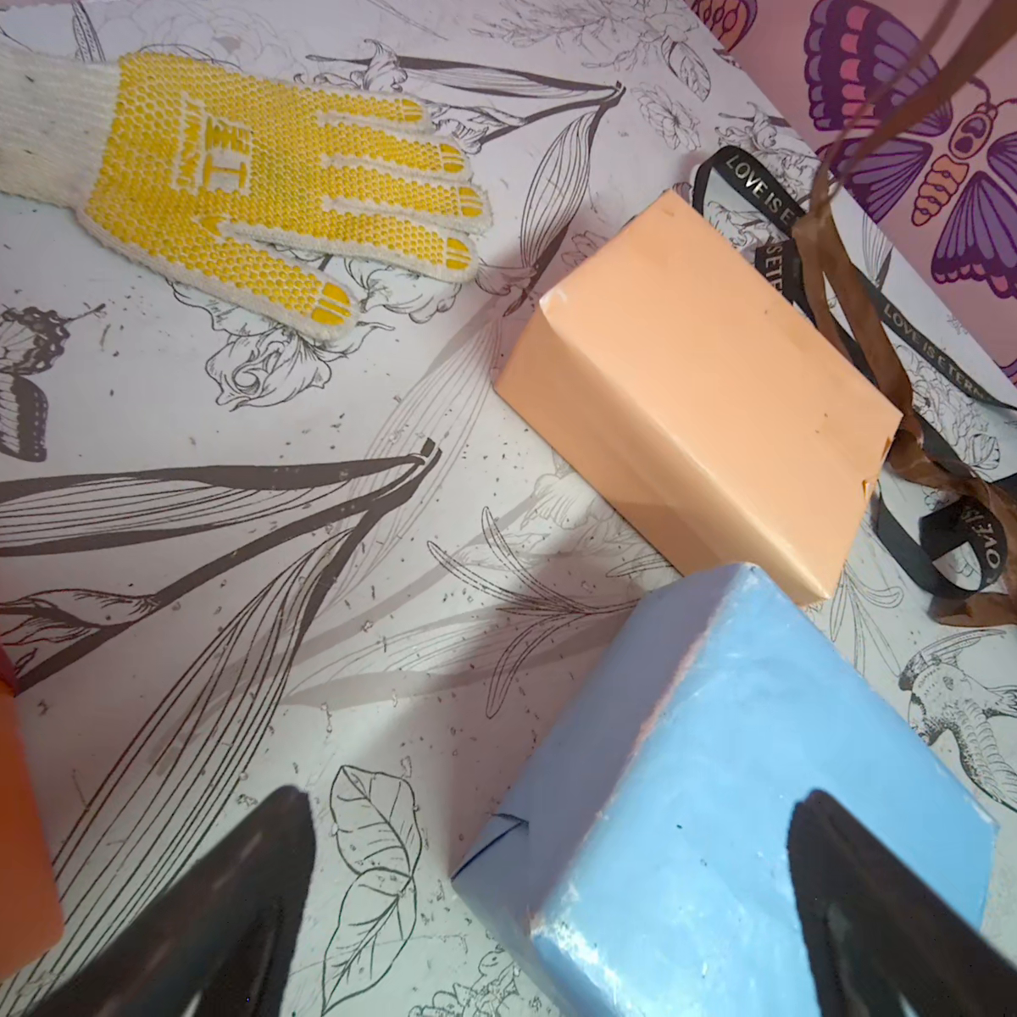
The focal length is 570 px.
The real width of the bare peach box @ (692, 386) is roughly 6.5 inches.
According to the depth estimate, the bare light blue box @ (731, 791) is 6.7 inches from the camera.
